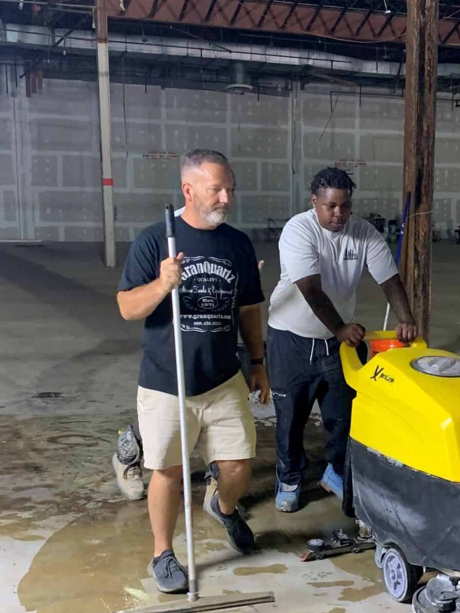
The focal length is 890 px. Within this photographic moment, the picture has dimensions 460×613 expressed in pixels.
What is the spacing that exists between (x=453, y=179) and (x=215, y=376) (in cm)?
2114

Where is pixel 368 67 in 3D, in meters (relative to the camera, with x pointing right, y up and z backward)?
(2.94, 5.01, -18.95)

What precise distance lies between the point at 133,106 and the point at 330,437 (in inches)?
715

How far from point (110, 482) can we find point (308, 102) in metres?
18.8

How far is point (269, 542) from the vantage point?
3.41 metres

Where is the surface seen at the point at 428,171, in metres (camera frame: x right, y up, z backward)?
(1.29, 0.87, -5.74)

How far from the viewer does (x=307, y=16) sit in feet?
56.5

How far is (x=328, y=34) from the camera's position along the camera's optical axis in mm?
17243

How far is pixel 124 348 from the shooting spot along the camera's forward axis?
25.2ft

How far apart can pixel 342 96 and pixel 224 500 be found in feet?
65.1

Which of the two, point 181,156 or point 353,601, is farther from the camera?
point 181,156

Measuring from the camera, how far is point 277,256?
1806cm

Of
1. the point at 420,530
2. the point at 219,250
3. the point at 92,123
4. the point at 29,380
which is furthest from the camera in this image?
the point at 92,123

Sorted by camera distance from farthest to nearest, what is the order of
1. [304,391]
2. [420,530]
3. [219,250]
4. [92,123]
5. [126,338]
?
[92,123] → [126,338] → [304,391] → [219,250] → [420,530]

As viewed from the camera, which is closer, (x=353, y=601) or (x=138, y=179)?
(x=353, y=601)

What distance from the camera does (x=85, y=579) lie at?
122 inches

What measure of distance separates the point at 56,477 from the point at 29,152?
17124 millimetres

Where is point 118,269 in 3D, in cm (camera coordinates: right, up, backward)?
(-177, 58, -1477)

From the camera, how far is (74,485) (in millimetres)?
4142

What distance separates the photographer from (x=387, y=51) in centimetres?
1951

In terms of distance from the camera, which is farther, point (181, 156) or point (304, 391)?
point (181, 156)

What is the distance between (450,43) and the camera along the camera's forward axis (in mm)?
16628

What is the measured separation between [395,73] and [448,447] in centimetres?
1819
